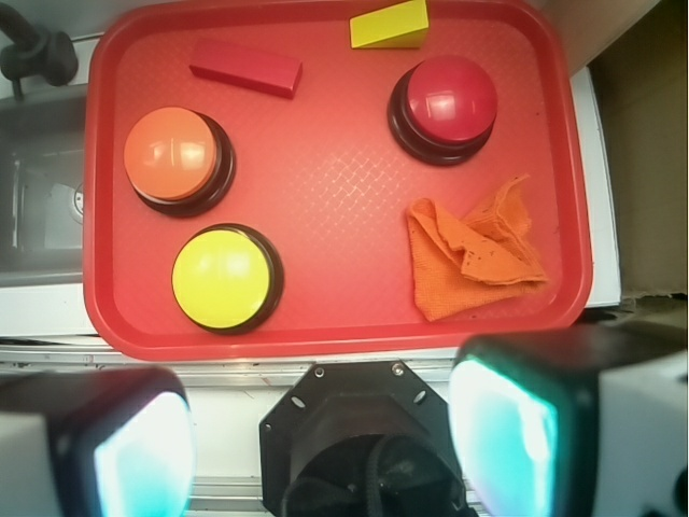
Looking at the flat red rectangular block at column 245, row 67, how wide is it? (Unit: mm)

~34 millimeters.

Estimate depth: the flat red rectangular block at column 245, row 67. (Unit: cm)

~29.7 centimeters.

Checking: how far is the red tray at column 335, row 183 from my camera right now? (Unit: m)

~0.303 meters.

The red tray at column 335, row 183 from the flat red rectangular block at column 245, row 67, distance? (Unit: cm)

~12.6 centimeters.

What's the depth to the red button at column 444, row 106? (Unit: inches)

~10.5 inches.

